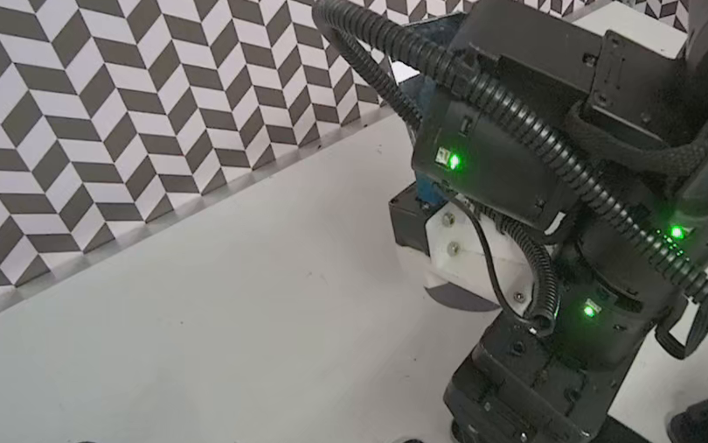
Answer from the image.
what's the real distance the spot at (598, 277) to the spot at (689, 120)
Roughly is fine. 8 centimetres
I want to know how far the spot at (689, 120) is from the camera. Roughly is fine. 17 centimetres
Find how much deeper the spot at (263, 195) is than the spot at (598, 277) in this image. Roughly is fine. 34 centimetres
Tell me the distance between the camera and the spot at (123, 51). Roughly is fine. 51 centimetres
I want the one farther from the camera, the spot at (385, 35) or the spot at (189, 380). the spot at (189, 380)
How far into the scene is the spot at (363, 249), counting from the camera? Roughly is fine. 51 centimetres
The spot at (123, 51) is how far from the spot at (189, 380)? Roughly is fine. 24 centimetres
